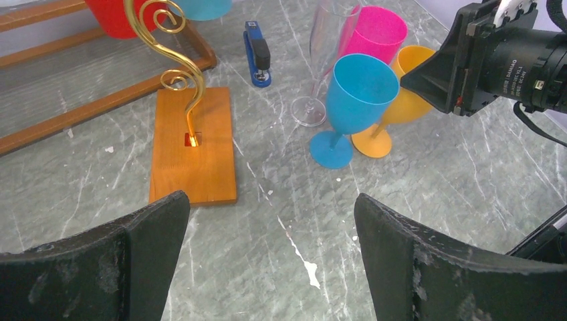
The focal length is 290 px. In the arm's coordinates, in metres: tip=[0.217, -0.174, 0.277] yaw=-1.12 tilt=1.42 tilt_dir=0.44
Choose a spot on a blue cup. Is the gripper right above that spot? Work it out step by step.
Blue cup: pixel (363, 91)
Spot straight below the gripper: (253, 277)
Offset right in the image ≈ 0.134 m
Offset up in the image ≈ 0.231 m
Image right, in the arm's axes = (cos(yaw), sin(yaw)) = (cos(-1.12), sin(-1.12)) = (0.436, -0.900)
Image up, in the arm's axes = (-sin(yaw), cos(yaw)) = (0.900, 0.436)
Move = offset right · image right + offset up · image up = 0.134 · (0.436, -0.900) + 0.231 · (0.900, 0.436) = (0.266, -0.020) m
Target = tip + move = (0.217, -0.174) + (0.266, -0.020) = (0.483, -0.194) m
Distance to move = √(0.266² + (-0.020)²) = 0.267 m
Lined up (within 0.02 m)? 0.267 ≥ 0.02, so no
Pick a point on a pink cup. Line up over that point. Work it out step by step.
Pink cup: pixel (380, 30)
Spot straight below the gripper: (253, 277)
Offset right in the image ≈ 0.169 m
Offset up in the image ≈ 0.343 m
Image right, in the arm's axes = (cos(yaw), sin(yaw)) = (cos(-1.12), sin(-1.12)) = (0.436, -0.900)
Image up, in the arm's axes = (-sin(yaw), cos(yaw)) = (0.900, 0.436)
Move = offset right · image right + offset up · image up = 0.169 · (0.436, -0.900) + 0.343 · (0.900, 0.436) = (0.382, -0.003) m
Target = tip + move = (0.217, -0.174) + (0.382, -0.003) = (0.599, -0.177) m
Distance to move = √(0.382² + (-0.003)²) = 0.382 m
Lined up to begin with (within 0.02 m)? 0.382 ≥ 0.02, so no
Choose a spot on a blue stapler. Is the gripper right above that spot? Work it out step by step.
Blue stapler: pixel (255, 41)
Spot straight below the gripper: (253, 277)
Offset right in the image ≈ -0.026 m
Offset up in the image ≈ 0.388 m
Image right, in the arm's axes = (cos(yaw), sin(yaw)) = (cos(-1.12), sin(-1.12)) = (0.436, -0.900)
Image up, in the arm's axes = (-sin(yaw), cos(yaw)) = (0.900, 0.436)
Move = offset right · image right + offset up · image up = -0.026 · (0.436, -0.900) + 0.388 · (0.900, 0.436) = (0.338, 0.193) m
Target = tip + move = (0.217, -0.174) + (0.338, 0.193) = (0.555, 0.019) m
Distance to move = √(0.338² + 0.193²) = 0.389 m
Lined up (within 0.02 m)? 0.389 ≥ 0.02, so no
